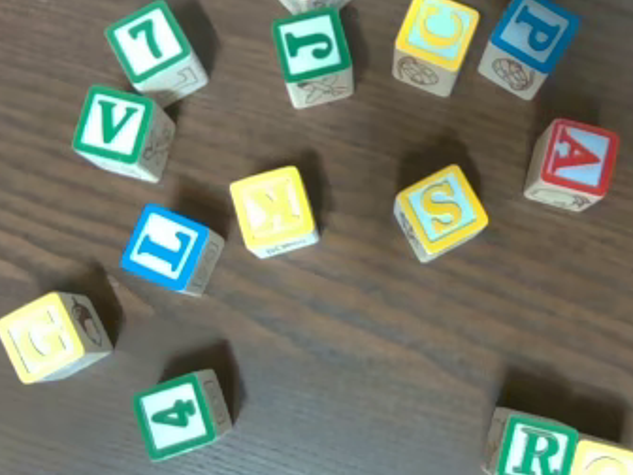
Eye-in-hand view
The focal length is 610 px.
How wide does the green-lettered cube at pixel (181,409) measure?
Options: 3.6 centimetres | 6.9 centimetres
Answer:
3.6 centimetres
Looking at this photo, what's the depth of the yellow cube at pixel (55,342)?
Options: 25.6 centimetres | 48.2 centimetres
Answer:
25.6 centimetres
What's the as-the-crow-flies distance from the yellow-faced block at pixel (609,466) to the yellow cube at pixel (55,342)?
Options: 23.6 centimetres | 196.0 centimetres | 96.8 centimetres | 47.8 centimetres
Answer:
23.6 centimetres
